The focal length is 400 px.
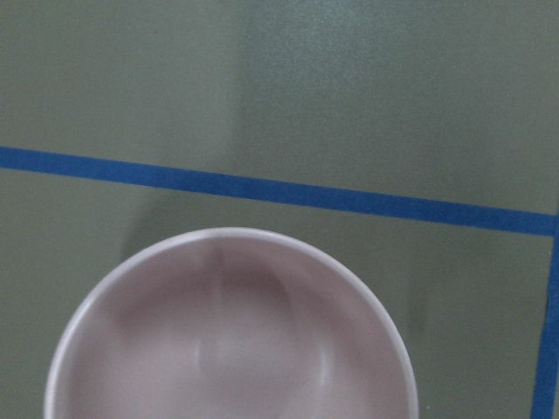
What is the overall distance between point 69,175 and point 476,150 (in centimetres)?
20.2

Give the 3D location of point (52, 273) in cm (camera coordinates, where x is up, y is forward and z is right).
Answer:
(-3.3, 20.2, -11.4)

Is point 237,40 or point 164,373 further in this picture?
point 237,40

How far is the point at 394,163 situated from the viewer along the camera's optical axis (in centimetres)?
19.7

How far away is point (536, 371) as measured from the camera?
0.193 metres

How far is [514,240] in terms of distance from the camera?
19.5 cm

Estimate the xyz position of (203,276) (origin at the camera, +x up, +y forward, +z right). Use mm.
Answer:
(-30, 178, -33)

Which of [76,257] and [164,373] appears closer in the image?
[164,373]

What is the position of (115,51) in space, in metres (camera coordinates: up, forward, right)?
(0.079, 0.202, -0.082)

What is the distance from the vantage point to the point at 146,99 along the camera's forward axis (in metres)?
0.201

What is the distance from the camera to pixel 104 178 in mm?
201

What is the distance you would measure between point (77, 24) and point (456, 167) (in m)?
0.202

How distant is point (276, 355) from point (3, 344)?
0.139 m

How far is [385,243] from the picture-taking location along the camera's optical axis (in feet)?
0.645

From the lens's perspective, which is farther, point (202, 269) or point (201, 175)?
point (201, 175)

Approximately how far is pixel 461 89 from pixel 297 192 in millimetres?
95

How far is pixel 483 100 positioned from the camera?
196mm

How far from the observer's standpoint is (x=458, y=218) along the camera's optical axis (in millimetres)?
195

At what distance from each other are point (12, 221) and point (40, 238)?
0.017 meters

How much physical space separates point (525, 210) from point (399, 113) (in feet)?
0.252

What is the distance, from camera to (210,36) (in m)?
0.201
